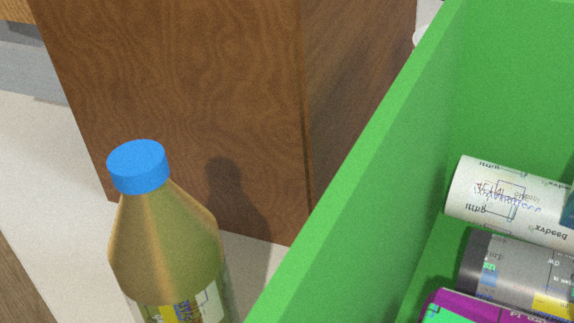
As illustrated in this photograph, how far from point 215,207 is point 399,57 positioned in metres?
0.314

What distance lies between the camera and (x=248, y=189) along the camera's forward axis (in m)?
0.499

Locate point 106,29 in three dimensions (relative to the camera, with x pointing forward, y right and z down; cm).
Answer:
(44.3, -13.6, -10.0)

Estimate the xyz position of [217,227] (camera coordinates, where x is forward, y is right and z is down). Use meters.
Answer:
(0.351, -0.042, 0.040)

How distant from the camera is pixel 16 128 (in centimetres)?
71.1

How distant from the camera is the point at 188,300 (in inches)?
13.44

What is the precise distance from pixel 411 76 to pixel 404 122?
0.091ft

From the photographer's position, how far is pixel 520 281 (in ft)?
1.311

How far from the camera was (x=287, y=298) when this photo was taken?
0.221 metres

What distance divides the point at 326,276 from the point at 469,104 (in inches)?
10.48

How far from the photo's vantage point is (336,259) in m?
0.263

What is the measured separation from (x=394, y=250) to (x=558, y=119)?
175 mm

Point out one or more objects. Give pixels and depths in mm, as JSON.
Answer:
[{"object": "bottle", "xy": [169, 261], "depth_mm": 323}]

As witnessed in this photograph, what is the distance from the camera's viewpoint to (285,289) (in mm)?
224

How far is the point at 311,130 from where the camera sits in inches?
17.43
